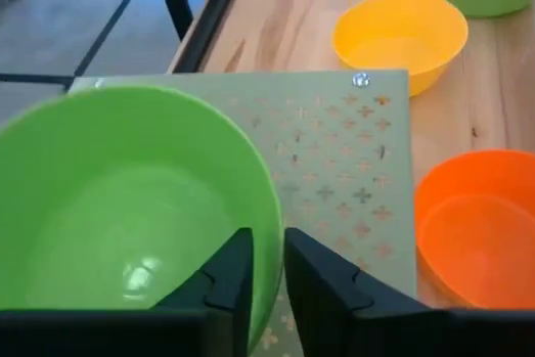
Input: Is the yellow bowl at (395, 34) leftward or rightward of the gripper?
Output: Right
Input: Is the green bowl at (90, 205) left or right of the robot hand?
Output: Left
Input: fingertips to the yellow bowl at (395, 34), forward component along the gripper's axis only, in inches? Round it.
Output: 12 in
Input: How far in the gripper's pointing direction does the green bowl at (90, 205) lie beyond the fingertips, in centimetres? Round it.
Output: 4 cm
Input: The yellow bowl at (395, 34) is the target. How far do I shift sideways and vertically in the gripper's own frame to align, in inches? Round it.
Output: 6 in to the right, 4 in up
